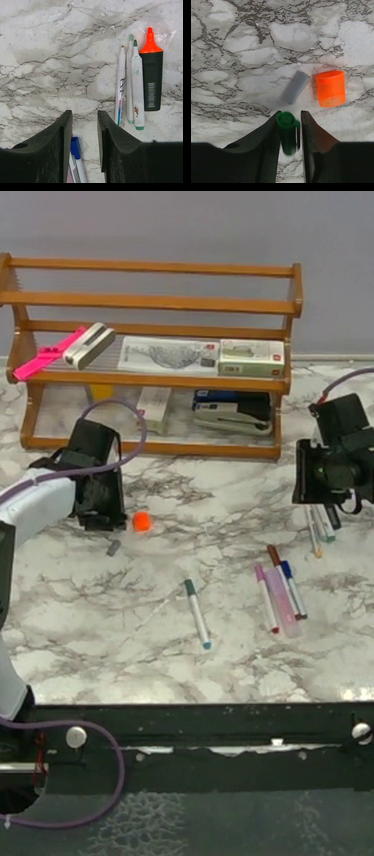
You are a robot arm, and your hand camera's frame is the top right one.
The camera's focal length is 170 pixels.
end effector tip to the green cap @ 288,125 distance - 2.5 cm
